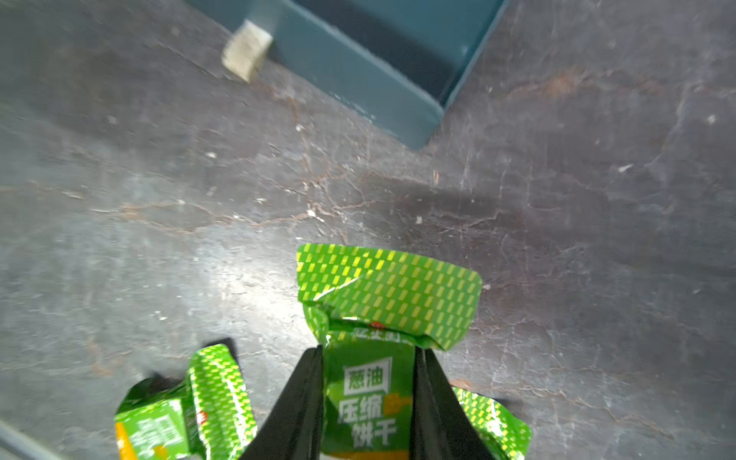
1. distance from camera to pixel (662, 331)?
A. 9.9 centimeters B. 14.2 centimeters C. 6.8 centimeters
B.
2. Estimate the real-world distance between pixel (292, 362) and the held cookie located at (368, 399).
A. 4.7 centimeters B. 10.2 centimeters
B.
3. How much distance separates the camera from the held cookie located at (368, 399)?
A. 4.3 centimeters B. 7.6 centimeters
B.
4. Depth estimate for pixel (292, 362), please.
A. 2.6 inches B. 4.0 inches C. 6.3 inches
C.
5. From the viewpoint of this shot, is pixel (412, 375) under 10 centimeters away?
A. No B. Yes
B.
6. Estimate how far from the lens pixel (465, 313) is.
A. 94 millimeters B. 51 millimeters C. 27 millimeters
A.
